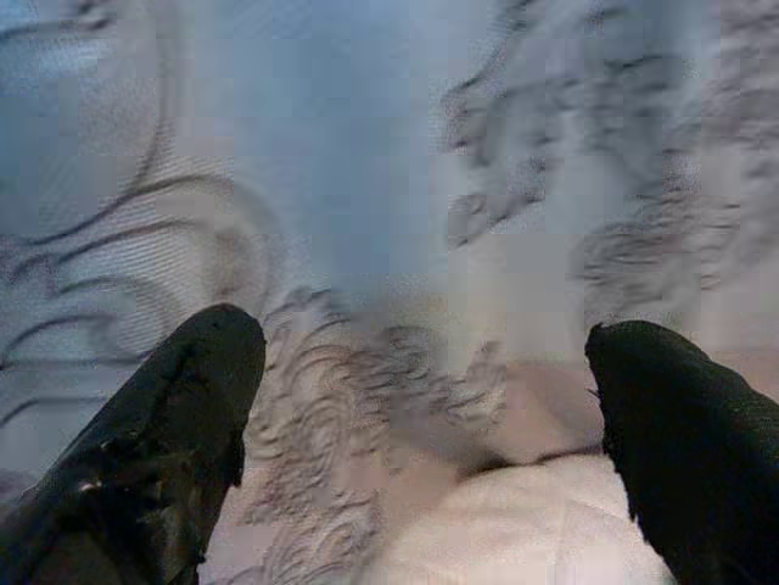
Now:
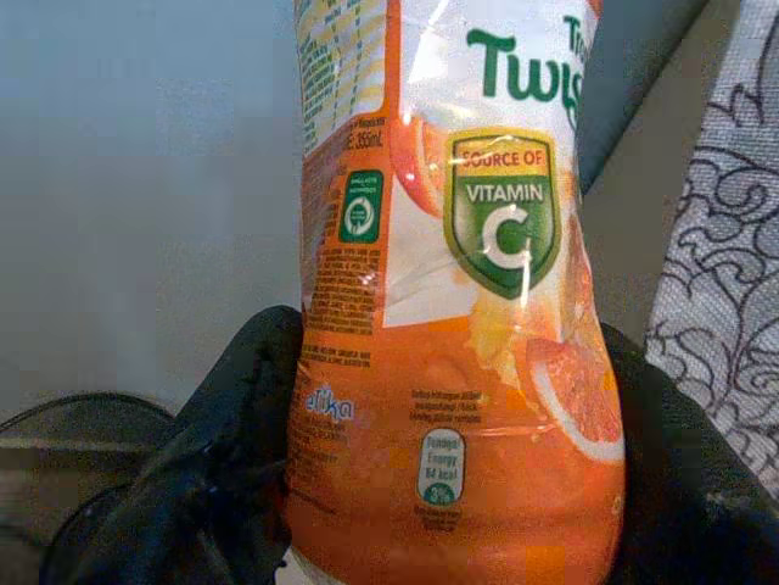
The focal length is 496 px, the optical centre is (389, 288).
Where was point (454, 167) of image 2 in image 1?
out of view
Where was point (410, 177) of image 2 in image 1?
out of view
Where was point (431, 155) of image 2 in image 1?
out of view
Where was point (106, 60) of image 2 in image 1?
out of view
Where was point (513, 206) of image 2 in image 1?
out of view
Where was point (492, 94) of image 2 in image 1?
out of view
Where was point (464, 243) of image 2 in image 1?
out of view
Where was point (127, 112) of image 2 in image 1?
out of view
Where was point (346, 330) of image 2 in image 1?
out of view
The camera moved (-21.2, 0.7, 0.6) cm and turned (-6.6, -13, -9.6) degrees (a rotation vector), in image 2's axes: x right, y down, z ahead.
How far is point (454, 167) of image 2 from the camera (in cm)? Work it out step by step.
Same point in image 1: out of view, so can't triangulate
Depth ≈ 6.6 cm
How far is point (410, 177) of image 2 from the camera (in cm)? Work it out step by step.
Same point in image 1: out of view, so can't triangulate
Depth ≈ 6.6 cm
